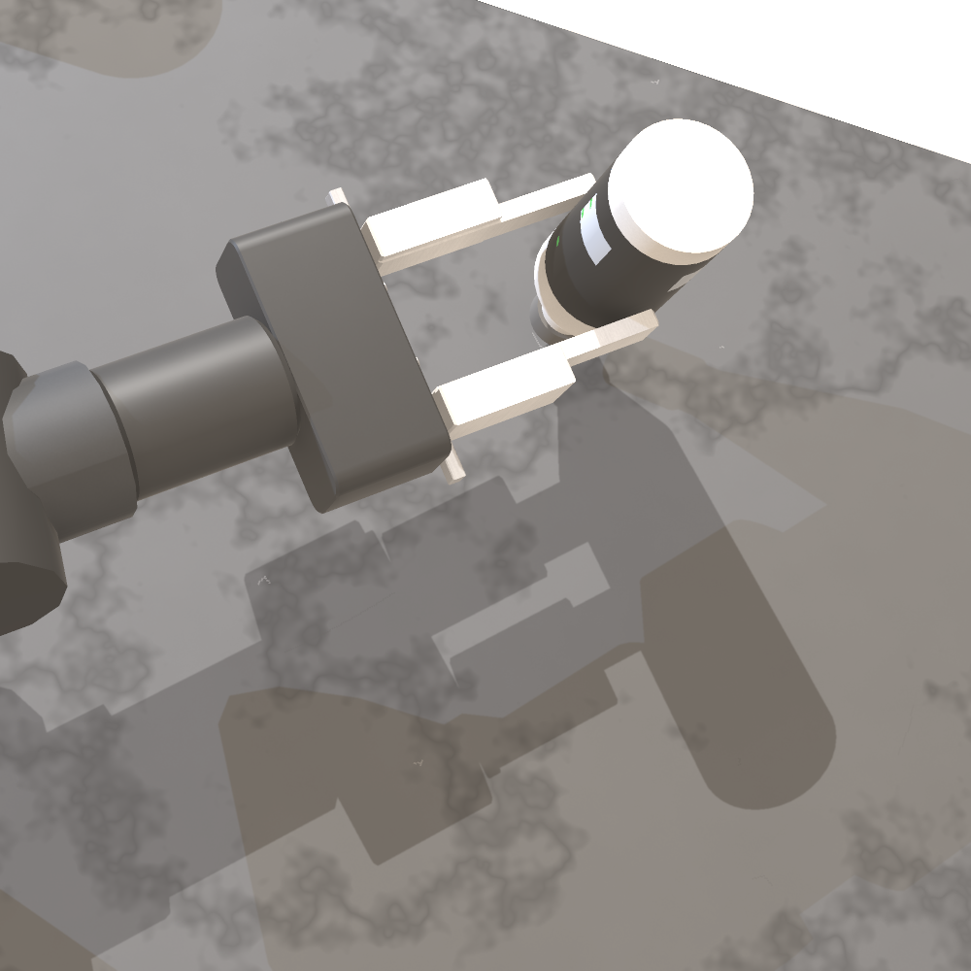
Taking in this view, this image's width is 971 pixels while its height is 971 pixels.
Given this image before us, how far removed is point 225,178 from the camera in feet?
3.94

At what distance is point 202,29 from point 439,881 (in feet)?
1.43

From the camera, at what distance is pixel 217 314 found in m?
1.17

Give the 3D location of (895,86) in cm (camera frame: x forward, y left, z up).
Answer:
(229.2, -37.1, 36.0)

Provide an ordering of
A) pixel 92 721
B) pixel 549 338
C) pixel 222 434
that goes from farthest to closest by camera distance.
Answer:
pixel 549 338, pixel 92 721, pixel 222 434

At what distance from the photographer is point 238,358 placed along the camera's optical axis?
39.51 inches

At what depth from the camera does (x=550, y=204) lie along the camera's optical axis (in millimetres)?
1074

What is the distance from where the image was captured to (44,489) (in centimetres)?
96.9

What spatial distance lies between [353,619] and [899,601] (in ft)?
0.81

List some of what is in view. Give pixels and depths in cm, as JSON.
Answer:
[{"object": "bottle", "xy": [641, 229], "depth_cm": 99.8}]

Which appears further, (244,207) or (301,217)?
(244,207)

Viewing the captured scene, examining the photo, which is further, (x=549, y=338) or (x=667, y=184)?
(x=549, y=338)

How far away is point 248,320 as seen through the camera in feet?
3.35

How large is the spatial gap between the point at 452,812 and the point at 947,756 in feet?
0.73

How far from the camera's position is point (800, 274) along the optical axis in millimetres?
1212

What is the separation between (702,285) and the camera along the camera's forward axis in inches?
47.41

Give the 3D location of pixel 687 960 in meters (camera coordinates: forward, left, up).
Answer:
(1.074, -0.086, -0.201)

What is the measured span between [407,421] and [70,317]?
8.65 inches
